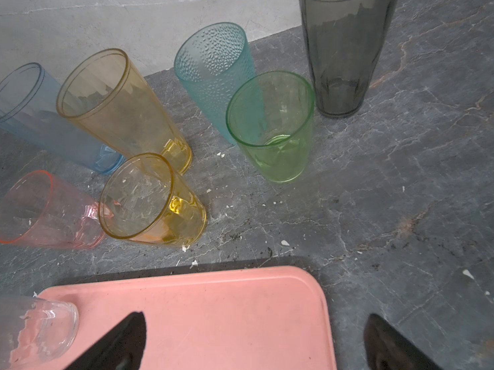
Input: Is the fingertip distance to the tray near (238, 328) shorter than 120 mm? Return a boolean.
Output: false
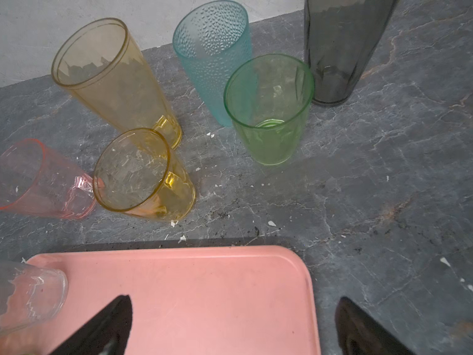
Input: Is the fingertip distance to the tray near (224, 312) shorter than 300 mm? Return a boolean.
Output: true
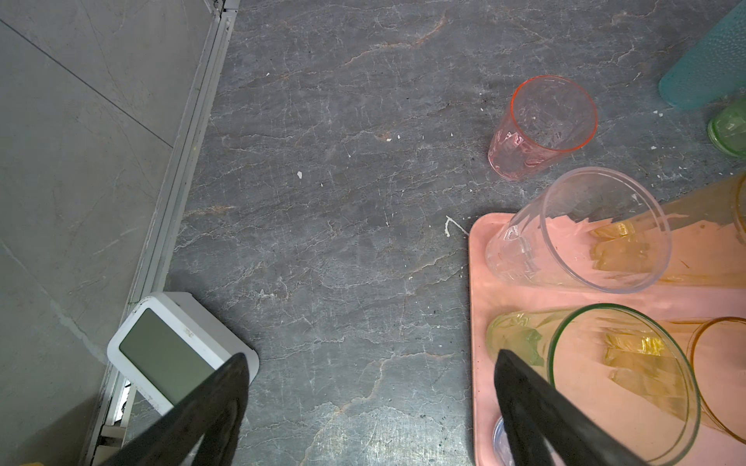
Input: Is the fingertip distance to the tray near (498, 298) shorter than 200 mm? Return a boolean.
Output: false
